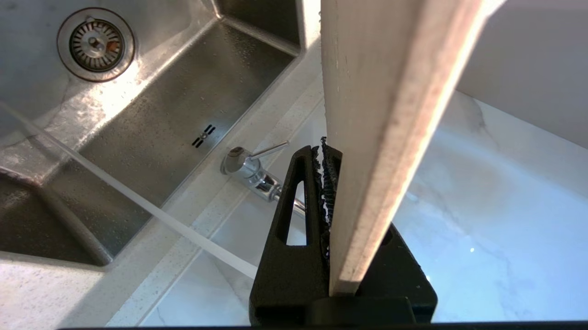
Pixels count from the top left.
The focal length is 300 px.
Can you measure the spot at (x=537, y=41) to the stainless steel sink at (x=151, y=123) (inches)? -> Roughly 28.5 in in a straight line.
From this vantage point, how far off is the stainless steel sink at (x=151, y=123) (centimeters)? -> It's roughly 55.4 cm from the lens.
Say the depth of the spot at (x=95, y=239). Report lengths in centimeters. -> 47.6 cm or so.
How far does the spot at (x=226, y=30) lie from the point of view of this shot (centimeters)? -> 64.1 cm.
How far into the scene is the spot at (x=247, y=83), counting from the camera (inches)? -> Estimated at 23.3 in.
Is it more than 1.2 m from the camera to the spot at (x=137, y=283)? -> No
